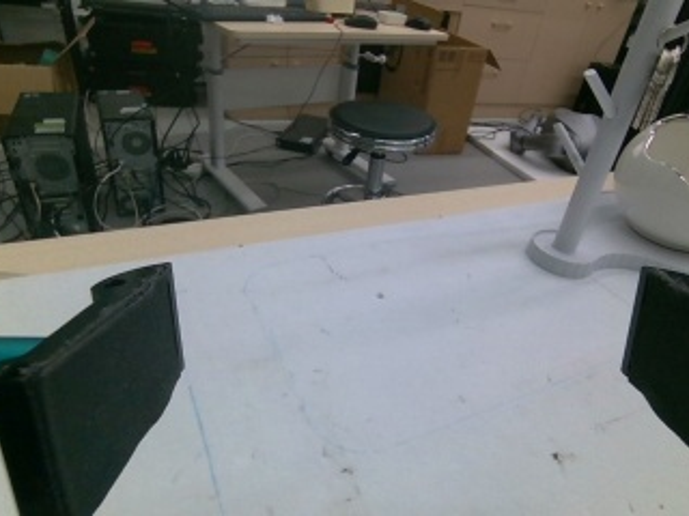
Need to know if pixel x=218, y=244 is further from the camera than pixel x=552, y=461.
(A) Yes (B) No
-> (A) Yes
From this vantage point, how far off is pixel x=569, y=78?
(A) 71cm (B) 150cm (C) 313cm
-> (C) 313cm
depth from camera for pixel x=347, y=323
(A) 32cm (B) 68cm
-> (A) 32cm
Now find how far pixel x=177, y=226 is from pixel x=571, y=276.
(A) 20cm (B) 35cm (C) 11cm
-> (B) 35cm
Compare pixel x=177, y=226 with pixel x=280, y=452: which one is closer to the camera?
(A) pixel x=177, y=226 (B) pixel x=280, y=452
-> (B) pixel x=280, y=452
Next, the distance between pixel x=280, y=452 and pixel x=569, y=78.
(A) 152cm (B) 232cm (C) 355cm (D) 543cm
-> (C) 355cm
Give an estimate of the distance between pixel x=347, y=323 and pixel x=218, y=244.
(A) 9cm (B) 15cm
-> (B) 15cm
